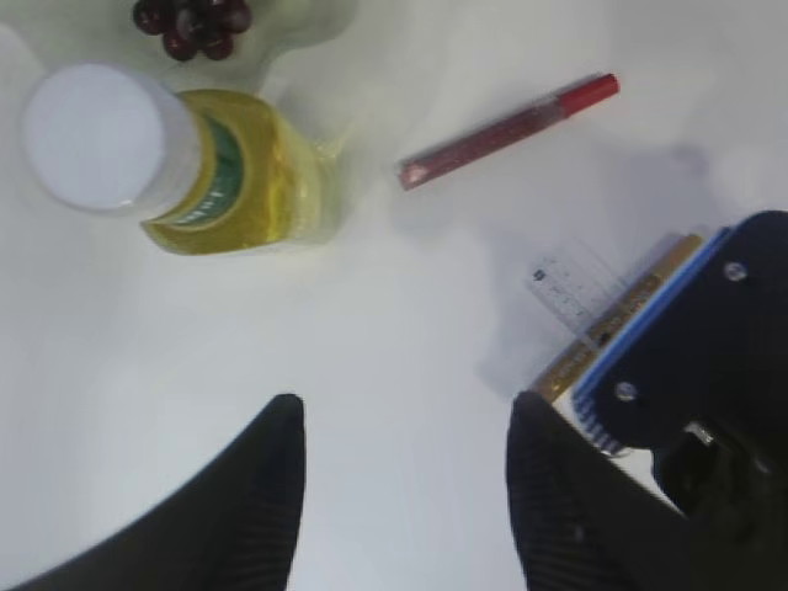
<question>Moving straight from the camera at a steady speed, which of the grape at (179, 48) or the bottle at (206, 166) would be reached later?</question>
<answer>the grape</answer>
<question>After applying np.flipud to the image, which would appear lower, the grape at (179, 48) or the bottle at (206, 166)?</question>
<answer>the grape</answer>
